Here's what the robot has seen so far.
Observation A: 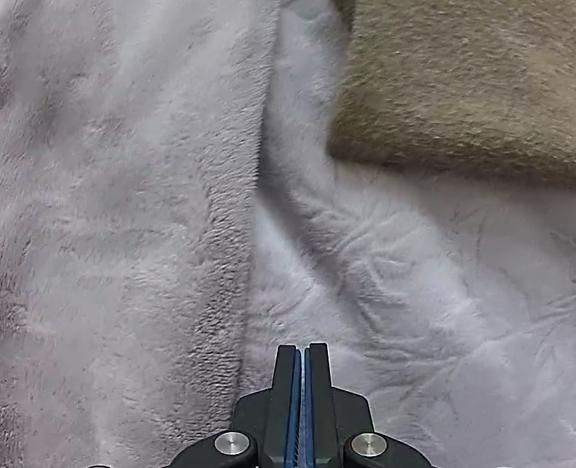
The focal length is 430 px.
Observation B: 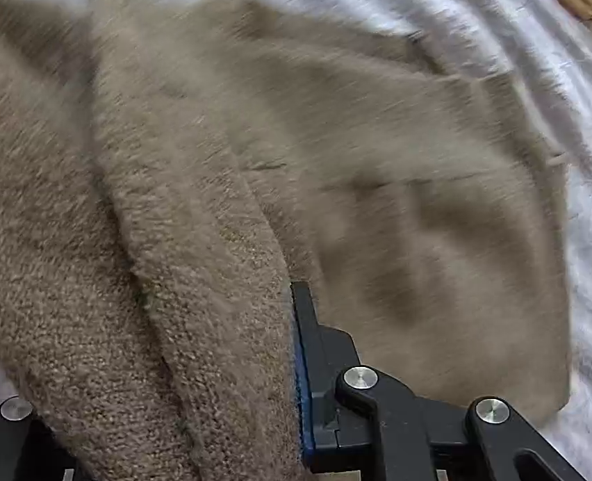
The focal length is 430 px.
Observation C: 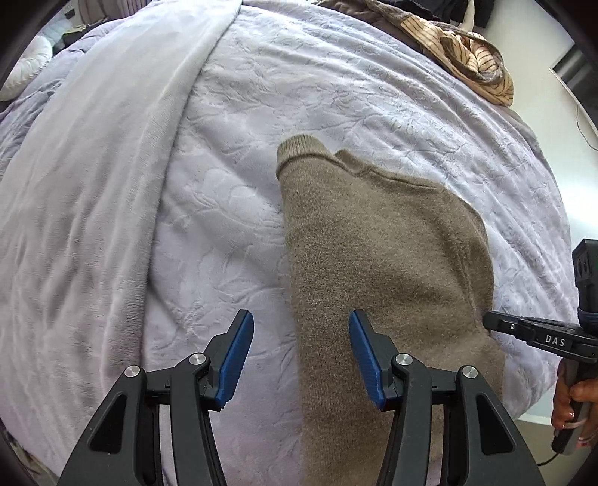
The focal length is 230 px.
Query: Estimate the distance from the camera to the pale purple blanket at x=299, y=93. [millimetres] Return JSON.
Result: {"result_mm": 256}
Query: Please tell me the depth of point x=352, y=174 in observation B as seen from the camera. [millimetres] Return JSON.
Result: {"result_mm": 224}
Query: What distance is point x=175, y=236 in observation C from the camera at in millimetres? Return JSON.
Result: {"result_mm": 191}
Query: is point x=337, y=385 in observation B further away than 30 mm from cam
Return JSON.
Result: {"result": true}
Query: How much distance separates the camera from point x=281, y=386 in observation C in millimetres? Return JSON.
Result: {"result_mm": 160}
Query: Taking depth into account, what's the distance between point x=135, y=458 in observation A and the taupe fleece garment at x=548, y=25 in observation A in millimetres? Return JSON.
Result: {"result_mm": 234}
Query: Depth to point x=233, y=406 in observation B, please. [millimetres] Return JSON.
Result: {"result_mm": 70}
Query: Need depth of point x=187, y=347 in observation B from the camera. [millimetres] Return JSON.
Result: {"result_mm": 73}
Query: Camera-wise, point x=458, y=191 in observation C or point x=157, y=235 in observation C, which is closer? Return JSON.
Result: {"result": "point x=157, y=235 in observation C"}
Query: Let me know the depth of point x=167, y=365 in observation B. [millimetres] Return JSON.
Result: {"result_mm": 71}
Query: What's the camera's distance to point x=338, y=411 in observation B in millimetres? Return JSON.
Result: {"result_mm": 78}
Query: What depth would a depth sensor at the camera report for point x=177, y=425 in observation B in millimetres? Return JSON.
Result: {"result_mm": 67}
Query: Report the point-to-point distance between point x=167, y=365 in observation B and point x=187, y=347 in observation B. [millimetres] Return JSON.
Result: {"result_mm": 5}
